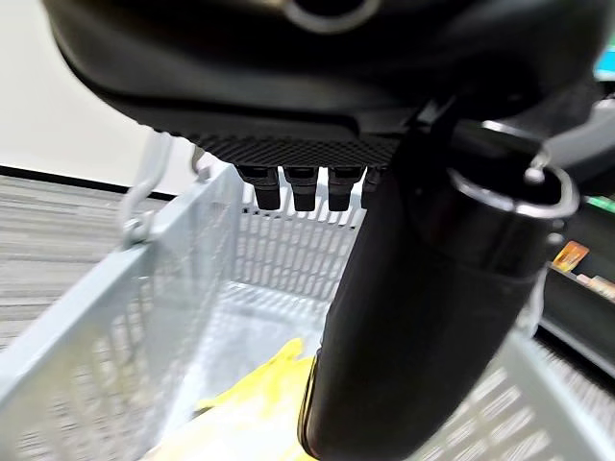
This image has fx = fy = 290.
the spot at pixel (416, 404) distance to camera = 7.3 centimetres
the spot at pixel (351, 143) distance to camera = 6.8 centimetres
the spot at pixel (263, 238) distance to camera = 36.8 centimetres
the spot at pixel (400, 279) distance to camera = 6.1 centimetres
the spot at pixel (493, 348) distance to camera = 6.2 centimetres
